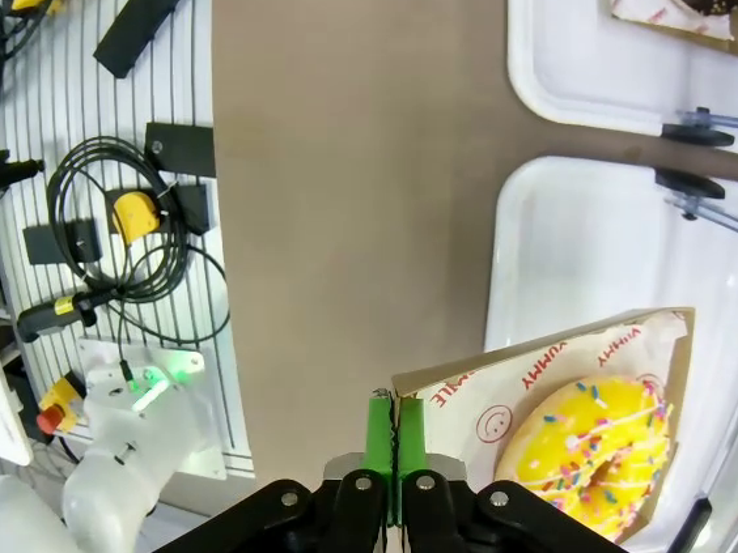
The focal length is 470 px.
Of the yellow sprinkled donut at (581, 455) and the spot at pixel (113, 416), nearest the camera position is the yellow sprinkled donut at (581, 455).
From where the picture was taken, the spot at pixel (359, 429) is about 0.468 m away.
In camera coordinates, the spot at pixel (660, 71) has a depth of 0.306 m.
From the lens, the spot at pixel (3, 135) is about 0.566 m away.
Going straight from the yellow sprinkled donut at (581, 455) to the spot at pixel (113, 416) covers 0.608 m.
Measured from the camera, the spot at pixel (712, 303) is 0.365 m away.
